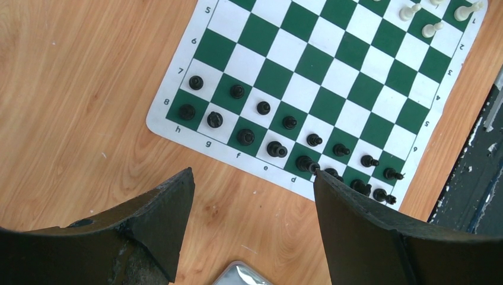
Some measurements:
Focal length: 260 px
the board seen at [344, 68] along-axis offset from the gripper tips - 19.0 cm
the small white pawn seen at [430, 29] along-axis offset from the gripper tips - 23.5 cm
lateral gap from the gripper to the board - 11.0 cm to the right
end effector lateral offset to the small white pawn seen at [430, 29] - 22.0 cm to the right
